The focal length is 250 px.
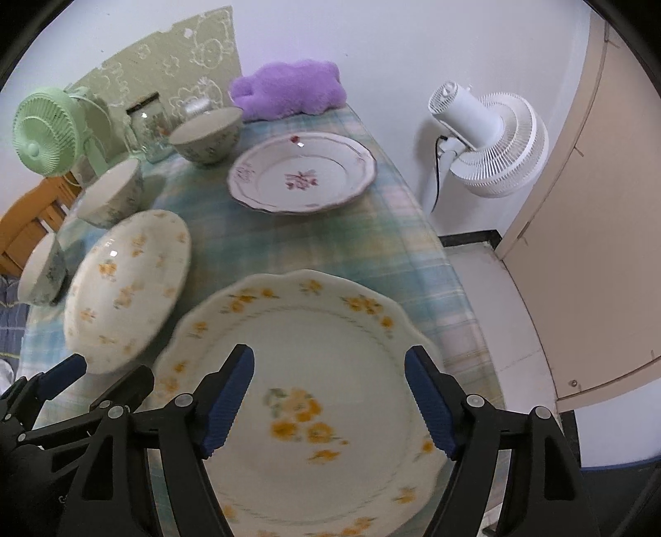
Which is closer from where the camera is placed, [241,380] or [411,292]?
[241,380]

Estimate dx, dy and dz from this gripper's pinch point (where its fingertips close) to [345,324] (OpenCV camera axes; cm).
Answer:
(1.2, -0.5, 6.2)

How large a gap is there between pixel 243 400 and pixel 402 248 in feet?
0.658

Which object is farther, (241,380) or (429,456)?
(429,456)

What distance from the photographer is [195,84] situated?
0.367 meters

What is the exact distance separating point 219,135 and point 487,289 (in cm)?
117.3

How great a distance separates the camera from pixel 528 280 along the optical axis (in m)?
0.910

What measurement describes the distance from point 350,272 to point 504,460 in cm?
22.7

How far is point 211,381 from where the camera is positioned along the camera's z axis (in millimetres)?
82

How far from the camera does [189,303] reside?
223 mm

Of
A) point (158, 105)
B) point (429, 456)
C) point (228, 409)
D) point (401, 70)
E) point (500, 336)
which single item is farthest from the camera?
point (500, 336)

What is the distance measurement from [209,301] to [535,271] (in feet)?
4.013

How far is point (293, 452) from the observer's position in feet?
0.514

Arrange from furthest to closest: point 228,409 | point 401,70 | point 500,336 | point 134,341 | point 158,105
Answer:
point 500,336, point 401,70, point 158,105, point 134,341, point 228,409

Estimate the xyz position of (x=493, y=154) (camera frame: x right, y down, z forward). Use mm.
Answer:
(348, -270, 401)

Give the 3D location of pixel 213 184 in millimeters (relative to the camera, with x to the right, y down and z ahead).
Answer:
(-164, -140, 319)

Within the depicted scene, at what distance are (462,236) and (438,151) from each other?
0.722m

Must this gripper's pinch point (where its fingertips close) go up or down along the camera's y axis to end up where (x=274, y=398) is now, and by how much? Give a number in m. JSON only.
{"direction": "down", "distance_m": 0.051}

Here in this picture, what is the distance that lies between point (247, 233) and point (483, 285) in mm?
1116

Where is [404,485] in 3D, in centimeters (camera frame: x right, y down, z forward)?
(5.1, 13.5, 12.5)

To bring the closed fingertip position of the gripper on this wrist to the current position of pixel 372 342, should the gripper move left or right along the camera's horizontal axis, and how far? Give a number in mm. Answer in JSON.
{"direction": "right", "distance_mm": 32}

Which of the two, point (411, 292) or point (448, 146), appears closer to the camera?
point (411, 292)

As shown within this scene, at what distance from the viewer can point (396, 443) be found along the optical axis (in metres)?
0.150

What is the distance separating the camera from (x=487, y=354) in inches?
7.37

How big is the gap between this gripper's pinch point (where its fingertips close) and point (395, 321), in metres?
0.064

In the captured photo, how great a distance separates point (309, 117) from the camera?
417mm

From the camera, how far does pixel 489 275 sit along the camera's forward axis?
3.452ft
